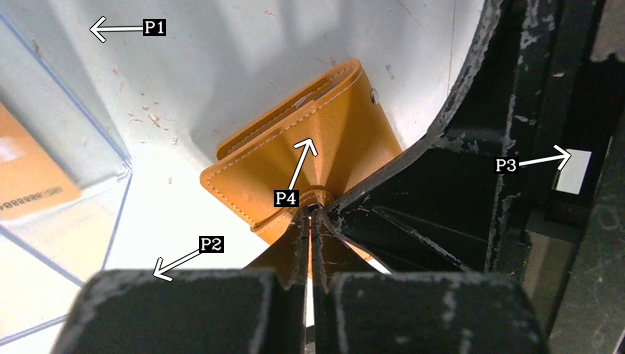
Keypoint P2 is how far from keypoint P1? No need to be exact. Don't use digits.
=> One hundred five millimetres
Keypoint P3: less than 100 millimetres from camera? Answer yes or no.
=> Yes
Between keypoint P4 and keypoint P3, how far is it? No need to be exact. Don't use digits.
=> Eighty-seven millimetres
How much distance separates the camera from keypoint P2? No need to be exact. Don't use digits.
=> Thirty-four millimetres
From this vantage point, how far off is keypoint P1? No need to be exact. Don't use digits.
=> One hundred two millimetres
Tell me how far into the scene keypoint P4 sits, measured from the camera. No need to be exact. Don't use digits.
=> One hundred thirty-two millimetres
